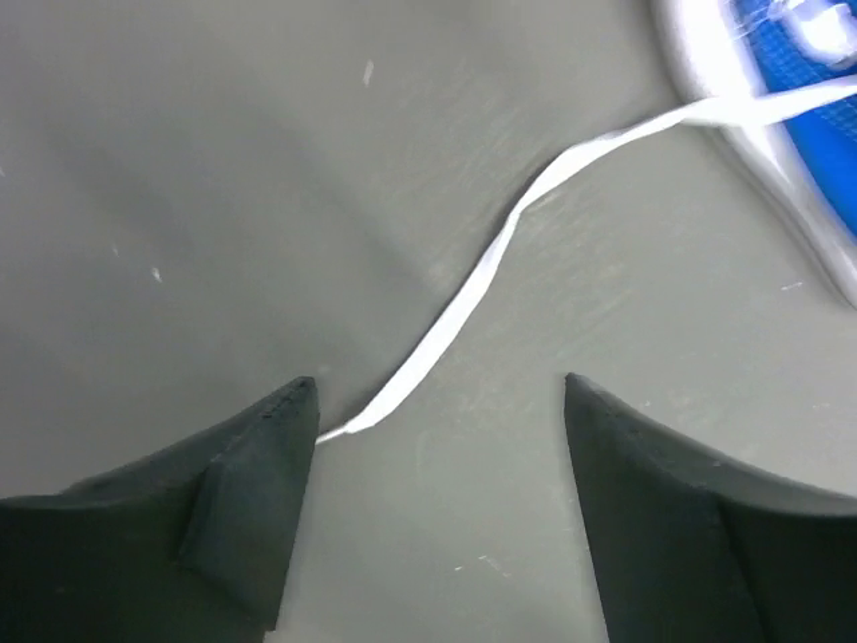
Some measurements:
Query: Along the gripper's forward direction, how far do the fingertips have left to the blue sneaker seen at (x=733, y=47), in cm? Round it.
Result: Around 13 cm.
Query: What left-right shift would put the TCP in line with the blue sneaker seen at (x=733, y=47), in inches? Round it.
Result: Right by 4 in.
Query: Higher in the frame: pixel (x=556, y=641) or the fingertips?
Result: The fingertips.
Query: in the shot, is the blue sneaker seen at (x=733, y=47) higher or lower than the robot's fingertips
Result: Higher.
